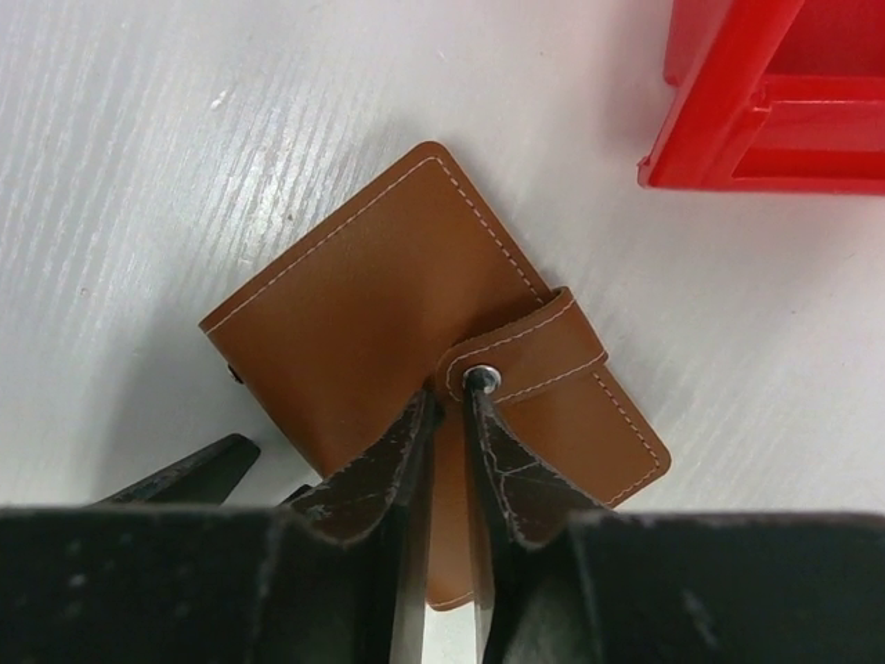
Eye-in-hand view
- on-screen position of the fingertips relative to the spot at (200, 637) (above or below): Above
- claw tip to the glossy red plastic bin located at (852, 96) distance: 10 centimetres
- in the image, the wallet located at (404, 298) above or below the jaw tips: Above
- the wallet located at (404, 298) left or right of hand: Left
